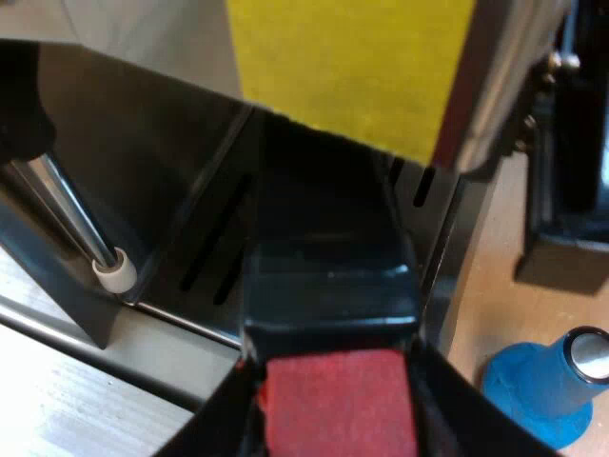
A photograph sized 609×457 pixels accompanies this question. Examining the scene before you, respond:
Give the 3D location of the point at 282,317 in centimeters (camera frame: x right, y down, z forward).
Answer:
(-0.4, 1.0, 7.7)

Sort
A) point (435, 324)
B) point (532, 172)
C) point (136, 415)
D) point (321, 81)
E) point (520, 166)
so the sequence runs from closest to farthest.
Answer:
point (321, 81) < point (532, 172) < point (136, 415) < point (435, 324) < point (520, 166)

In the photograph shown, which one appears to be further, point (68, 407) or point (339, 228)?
point (68, 407)

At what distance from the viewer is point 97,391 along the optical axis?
22.7 centimetres

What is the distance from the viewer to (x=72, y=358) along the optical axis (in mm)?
234

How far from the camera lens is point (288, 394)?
0.075m

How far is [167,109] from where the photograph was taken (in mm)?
223

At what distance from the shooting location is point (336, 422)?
7.4 cm

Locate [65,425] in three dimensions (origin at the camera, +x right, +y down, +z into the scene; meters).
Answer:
(-0.094, 0.069, 0.221)

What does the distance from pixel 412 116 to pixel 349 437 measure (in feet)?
0.133

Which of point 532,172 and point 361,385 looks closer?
point 361,385

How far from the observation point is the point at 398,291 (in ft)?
0.258

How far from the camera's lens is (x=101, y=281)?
21.0cm

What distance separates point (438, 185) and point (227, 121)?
0.346ft

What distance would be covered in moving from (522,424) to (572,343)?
2.25 inches

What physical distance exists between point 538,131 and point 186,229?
15.9 centimetres

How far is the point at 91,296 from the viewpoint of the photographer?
0.216m

